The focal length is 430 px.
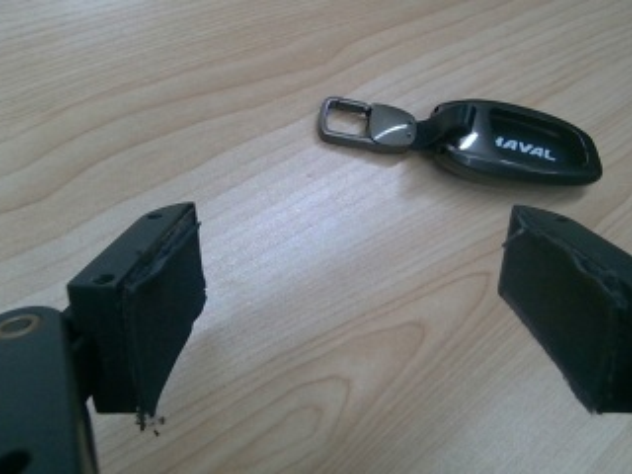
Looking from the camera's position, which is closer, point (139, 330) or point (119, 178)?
point (139, 330)

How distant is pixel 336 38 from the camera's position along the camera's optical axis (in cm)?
21.1

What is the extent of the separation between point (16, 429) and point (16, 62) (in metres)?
0.167

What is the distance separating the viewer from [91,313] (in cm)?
7.2

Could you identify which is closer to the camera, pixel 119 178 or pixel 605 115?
pixel 119 178

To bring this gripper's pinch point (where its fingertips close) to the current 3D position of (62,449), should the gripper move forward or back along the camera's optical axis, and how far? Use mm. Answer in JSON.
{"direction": "back", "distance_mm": 58}

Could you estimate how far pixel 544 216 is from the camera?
97mm

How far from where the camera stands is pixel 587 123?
23.0cm

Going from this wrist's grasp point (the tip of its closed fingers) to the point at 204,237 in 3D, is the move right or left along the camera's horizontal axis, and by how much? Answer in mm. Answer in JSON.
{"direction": "left", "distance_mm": 48}

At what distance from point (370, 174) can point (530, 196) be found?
0.081 m

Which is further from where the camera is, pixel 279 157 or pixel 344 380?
pixel 279 157

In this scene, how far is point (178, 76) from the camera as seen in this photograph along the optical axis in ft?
0.596

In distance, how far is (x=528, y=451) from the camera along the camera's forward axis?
6.11 inches

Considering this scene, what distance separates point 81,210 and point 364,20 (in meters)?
0.163

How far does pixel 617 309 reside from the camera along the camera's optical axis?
0.230 ft

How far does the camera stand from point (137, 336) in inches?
2.97

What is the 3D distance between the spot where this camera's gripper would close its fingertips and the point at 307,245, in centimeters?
6.0

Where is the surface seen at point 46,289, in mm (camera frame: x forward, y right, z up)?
(140, -87, -17)

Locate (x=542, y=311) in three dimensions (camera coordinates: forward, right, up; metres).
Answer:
(0.091, 0.049, -0.016)

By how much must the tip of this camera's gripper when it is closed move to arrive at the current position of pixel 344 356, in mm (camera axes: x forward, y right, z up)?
(46, 3, -47)

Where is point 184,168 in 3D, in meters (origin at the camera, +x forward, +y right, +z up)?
(0.167, -0.051, 0.026)

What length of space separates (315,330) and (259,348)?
2.1 cm

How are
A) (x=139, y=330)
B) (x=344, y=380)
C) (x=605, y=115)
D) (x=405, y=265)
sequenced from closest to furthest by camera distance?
(x=139, y=330) < (x=344, y=380) < (x=405, y=265) < (x=605, y=115)

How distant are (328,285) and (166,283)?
8.3cm

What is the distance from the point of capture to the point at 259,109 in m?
0.185

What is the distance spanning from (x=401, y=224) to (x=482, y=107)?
6.5 cm

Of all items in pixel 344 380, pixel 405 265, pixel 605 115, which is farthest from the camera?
pixel 605 115
